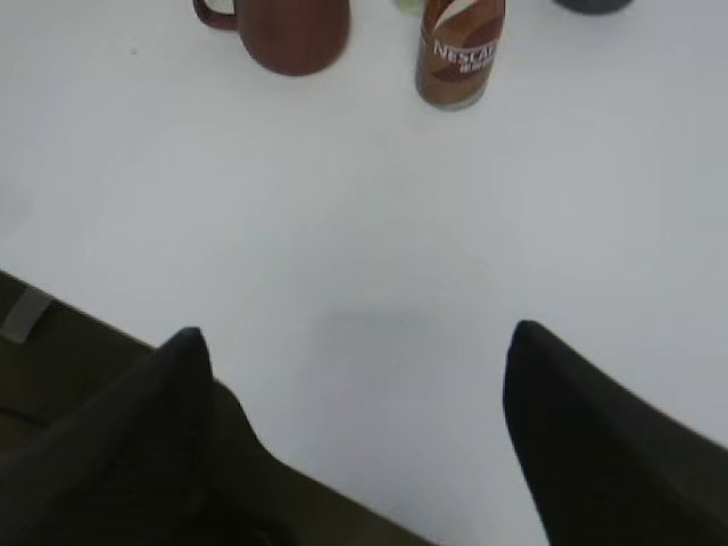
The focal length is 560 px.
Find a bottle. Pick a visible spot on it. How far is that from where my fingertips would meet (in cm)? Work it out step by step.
Where the fingertips would meet: at (361, 369), depth ≈ 12.1 cm
Bottle: at (461, 29), depth ≈ 36.1 cm
Forward = object depth - fingertip depth = 36.1 - 12.1 = 24.0 cm
Right of the fingertips ≈ 6.2 cm
Down from the fingertips ≈ -16.9 cm
Distance = √(forward² + right² + down²) = √(24.0² + 6.2² + (-16.9)²) = 30.0 cm
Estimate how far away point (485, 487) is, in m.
0.31
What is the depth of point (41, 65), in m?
0.44
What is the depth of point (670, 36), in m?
0.46
